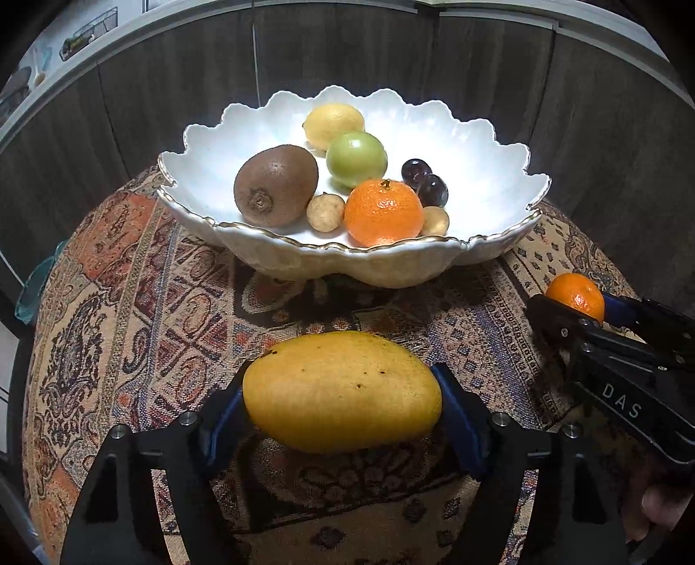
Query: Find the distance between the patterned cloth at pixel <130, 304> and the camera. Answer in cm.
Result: Estimated at 13.7 centimetres.
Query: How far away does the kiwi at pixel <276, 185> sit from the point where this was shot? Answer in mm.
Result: Its depth is about 141 millimetres.
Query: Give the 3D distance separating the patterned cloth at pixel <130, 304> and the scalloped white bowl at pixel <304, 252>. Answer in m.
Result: Straight line: 0.139 metres.
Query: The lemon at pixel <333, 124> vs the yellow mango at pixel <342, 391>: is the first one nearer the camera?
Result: Nope.
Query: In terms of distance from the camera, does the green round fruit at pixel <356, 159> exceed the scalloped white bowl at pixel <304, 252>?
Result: Yep.
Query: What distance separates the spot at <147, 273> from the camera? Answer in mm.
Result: Roughly 154 millimetres from the viewpoint.
